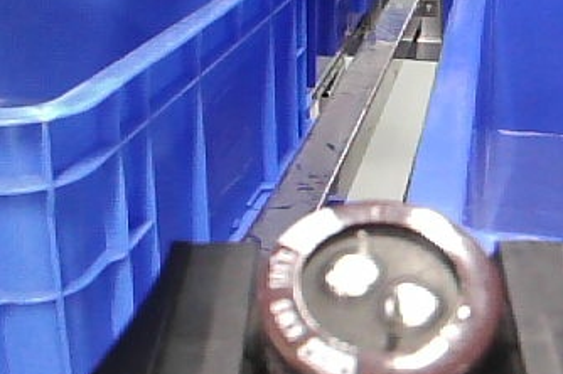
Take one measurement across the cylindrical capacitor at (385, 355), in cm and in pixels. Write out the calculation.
True span ≈ 2.4 cm
Edges: (267, 355), (486, 355)
Span in the image = 486 − 267 = 219 px
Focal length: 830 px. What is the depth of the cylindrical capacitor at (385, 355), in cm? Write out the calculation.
Distance = focal length × true span ÷ span in the image = 830 × 2.4 ÷ 219 = 9.1 cm
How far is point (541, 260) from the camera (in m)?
0.105
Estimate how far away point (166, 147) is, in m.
0.402
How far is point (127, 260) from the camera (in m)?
0.362
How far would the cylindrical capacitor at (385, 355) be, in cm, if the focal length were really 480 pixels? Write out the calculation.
Distance = focal length × true span ÷ span in the image = 480 × 2.4 ÷ 219 = 5.3 cm
